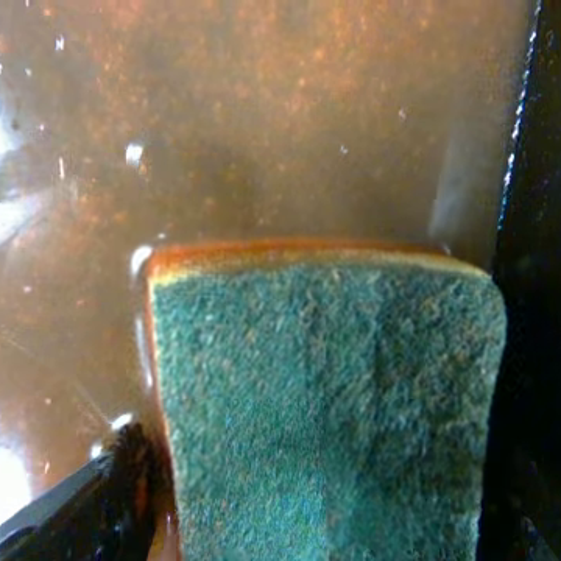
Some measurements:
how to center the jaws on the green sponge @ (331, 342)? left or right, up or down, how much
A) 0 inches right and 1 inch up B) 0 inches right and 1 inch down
A)
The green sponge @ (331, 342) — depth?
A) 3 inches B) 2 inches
A)
